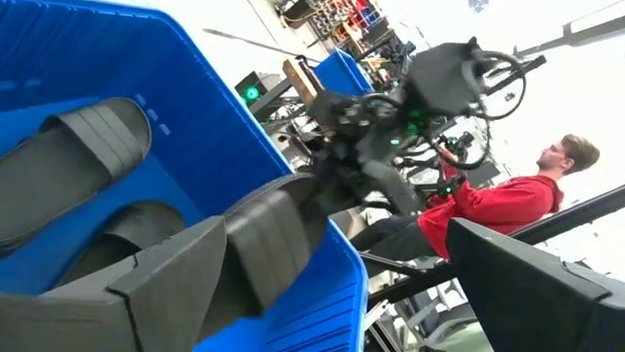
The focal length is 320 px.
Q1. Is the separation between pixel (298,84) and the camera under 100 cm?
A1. No.

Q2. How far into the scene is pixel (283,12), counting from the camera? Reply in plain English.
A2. From the viewpoint of this photo, pixel (283,12) is 573.7 cm away.

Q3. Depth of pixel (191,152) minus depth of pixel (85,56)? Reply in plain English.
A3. The depth of pixel (191,152) exceeds that of pixel (85,56) by 13.5 cm.

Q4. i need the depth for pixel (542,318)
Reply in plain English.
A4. The range from the camera to pixel (542,318) is 6.9 cm.

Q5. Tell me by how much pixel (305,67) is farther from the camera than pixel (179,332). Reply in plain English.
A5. Depth-wise, pixel (305,67) exceeds pixel (179,332) by 187.8 cm.

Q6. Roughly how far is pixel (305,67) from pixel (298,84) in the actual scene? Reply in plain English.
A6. The 3D distance between pixel (305,67) and pixel (298,84) comes to 19.0 cm.

